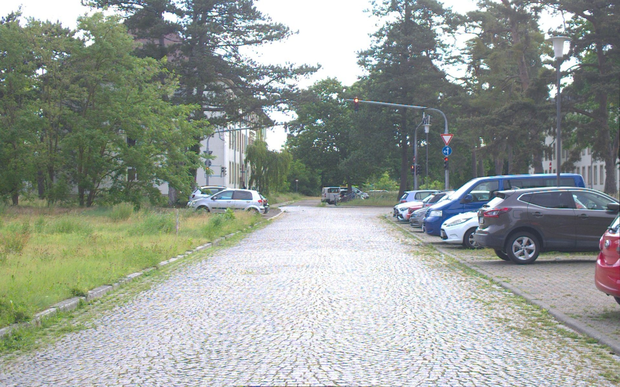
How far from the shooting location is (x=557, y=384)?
29.0 feet

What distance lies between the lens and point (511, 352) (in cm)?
1055

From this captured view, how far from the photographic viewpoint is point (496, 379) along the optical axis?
29.3 ft

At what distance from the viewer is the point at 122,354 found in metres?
10.8

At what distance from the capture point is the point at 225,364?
9.78m

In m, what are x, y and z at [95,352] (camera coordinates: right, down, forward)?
(-2.13, 1.62, 11.06)

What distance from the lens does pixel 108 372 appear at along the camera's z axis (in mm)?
9776

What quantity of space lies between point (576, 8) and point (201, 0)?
34.0m

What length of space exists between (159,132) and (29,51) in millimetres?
7383

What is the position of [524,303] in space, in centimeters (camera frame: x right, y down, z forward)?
(306, 161, 1566)

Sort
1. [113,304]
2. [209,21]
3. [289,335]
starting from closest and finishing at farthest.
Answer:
1. [289,335]
2. [113,304]
3. [209,21]

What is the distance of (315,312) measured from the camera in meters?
13.7

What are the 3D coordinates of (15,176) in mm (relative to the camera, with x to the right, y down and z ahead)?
(-13555, -613, 51276)

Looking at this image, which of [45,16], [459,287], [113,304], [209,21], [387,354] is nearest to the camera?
[387,354]

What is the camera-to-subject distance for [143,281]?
60.6 ft

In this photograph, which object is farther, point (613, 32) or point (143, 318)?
point (613, 32)

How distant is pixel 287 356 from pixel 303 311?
376cm

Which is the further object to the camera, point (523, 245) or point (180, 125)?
point (180, 125)

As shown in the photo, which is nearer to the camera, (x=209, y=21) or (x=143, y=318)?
(x=143, y=318)

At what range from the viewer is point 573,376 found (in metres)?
9.29

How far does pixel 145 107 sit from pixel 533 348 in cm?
4247

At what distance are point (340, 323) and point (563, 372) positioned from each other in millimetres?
3460

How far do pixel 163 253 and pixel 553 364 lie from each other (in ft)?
49.5
